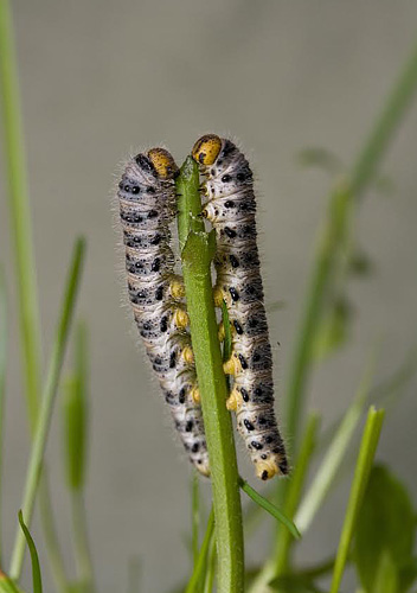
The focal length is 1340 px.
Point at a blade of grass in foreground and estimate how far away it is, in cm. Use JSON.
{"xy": [47, 402], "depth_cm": 15.5}
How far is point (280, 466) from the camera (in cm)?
14.8
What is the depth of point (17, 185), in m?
0.185
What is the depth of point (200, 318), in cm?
12.4
